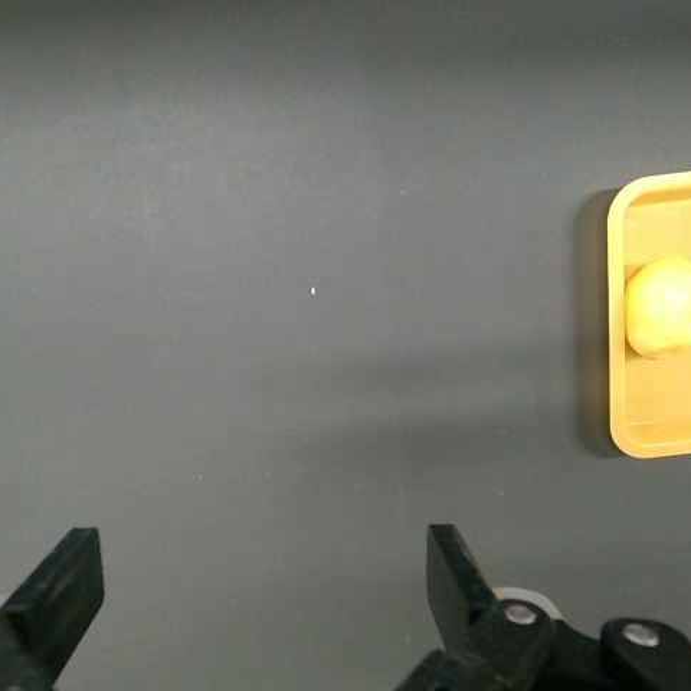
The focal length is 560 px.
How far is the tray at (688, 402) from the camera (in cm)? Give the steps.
True span ≈ 26.4 cm
Opposite edges: (682, 173), (682, 452)
Span in pixels = 452 − 173 = 279 px
Distance from the camera = focal length × true span / span in pixels = 560 × 26.4 / 279 = 53.0 cm
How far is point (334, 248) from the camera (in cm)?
52.9
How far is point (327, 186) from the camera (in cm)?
51.8
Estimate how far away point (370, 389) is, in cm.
55.4
